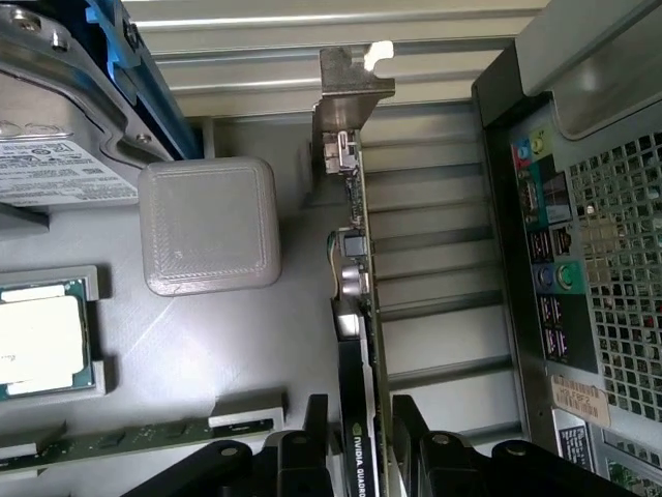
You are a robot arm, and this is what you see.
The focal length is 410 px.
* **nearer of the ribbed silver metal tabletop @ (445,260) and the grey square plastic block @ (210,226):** the grey square plastic block
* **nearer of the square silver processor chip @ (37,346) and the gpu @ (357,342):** the gpu
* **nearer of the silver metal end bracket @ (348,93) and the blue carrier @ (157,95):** the silver metal end bracket
